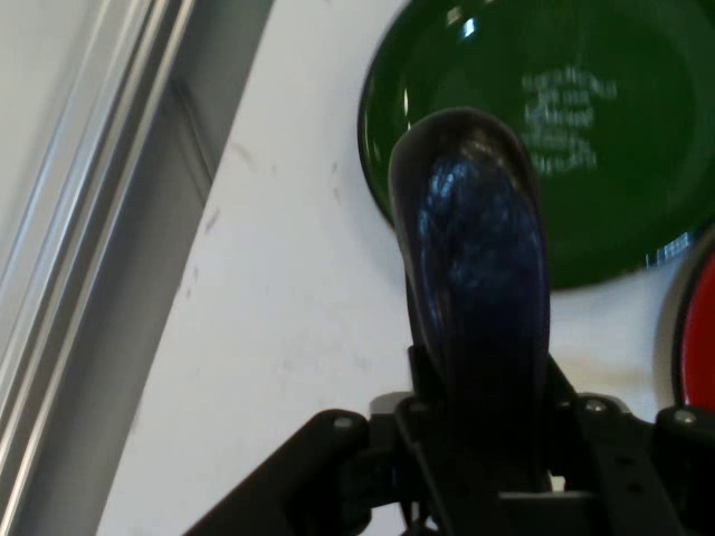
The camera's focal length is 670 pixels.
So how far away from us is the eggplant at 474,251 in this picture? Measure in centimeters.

14.6

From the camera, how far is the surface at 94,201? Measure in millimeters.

566

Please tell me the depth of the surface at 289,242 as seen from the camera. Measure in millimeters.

463

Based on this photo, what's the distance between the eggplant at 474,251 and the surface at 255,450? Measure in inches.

13.1

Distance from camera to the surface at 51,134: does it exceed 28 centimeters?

yes

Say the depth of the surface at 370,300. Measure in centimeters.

43.2

